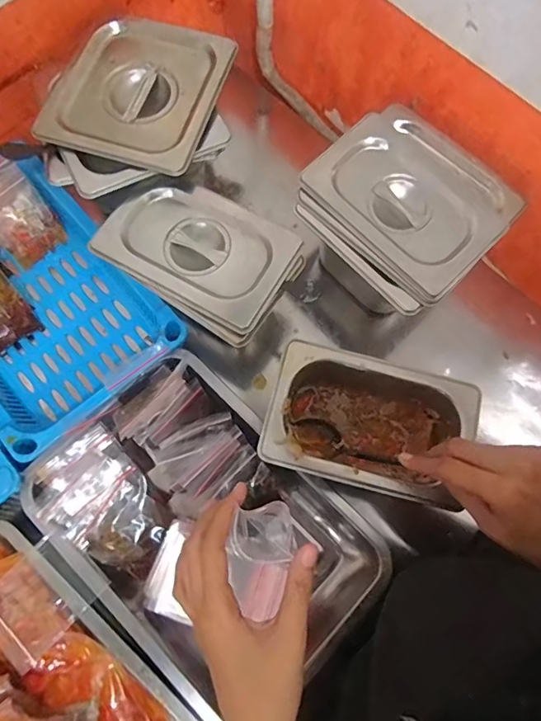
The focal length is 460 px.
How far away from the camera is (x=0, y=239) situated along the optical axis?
1.634 ft

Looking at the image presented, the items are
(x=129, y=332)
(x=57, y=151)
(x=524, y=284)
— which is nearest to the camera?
(x=57, y=151)

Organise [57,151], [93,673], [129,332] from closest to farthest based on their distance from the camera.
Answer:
[93,673] < [57,151] < [129,332]

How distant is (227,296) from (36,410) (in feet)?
0.80

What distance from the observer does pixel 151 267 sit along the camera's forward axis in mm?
423

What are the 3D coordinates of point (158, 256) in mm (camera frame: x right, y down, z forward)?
(-105, -97, 433)

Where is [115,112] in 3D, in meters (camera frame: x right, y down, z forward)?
(-0.155, -0.248, 0.463)

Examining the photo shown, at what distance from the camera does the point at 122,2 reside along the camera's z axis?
50.6 cm

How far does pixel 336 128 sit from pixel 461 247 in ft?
0.98

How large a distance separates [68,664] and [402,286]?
17.53 inches

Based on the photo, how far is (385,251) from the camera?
1.411 ft

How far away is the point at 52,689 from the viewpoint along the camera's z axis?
405 mm

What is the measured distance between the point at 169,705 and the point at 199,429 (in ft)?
0.74

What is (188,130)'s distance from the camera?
17.51 inches

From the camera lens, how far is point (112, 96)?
46.6cm

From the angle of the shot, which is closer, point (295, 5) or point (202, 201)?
point (202, 201)

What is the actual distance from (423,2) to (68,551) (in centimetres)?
59.5

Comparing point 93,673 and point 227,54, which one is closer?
point 93,673

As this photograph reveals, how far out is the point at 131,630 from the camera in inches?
15.60

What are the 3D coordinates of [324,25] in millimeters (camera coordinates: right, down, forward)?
(61, -378, 522)

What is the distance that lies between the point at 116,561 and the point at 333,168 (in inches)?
16.49

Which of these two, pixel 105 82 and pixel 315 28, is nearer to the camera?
pixel 105 82

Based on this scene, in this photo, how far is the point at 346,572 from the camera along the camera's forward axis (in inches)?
17.23
